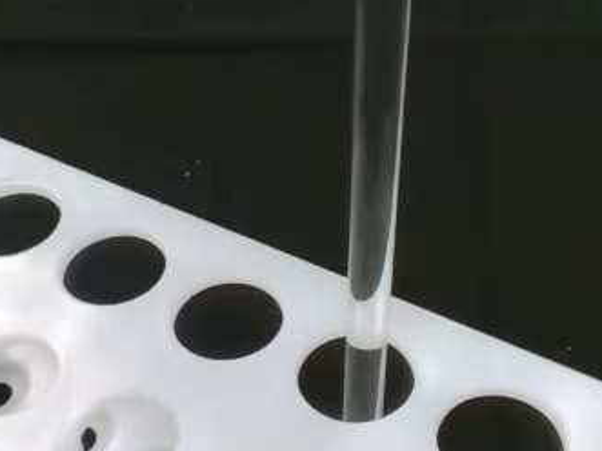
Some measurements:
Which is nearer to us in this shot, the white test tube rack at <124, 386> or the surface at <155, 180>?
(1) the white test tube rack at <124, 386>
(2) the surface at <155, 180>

1

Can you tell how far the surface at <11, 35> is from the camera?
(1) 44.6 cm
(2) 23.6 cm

1

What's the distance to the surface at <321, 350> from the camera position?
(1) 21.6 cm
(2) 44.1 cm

1

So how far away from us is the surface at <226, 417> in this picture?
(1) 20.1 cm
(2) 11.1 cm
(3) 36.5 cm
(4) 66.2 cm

1

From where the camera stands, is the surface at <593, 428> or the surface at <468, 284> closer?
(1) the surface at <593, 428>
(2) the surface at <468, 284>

1

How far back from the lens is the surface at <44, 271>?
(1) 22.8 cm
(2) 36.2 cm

1

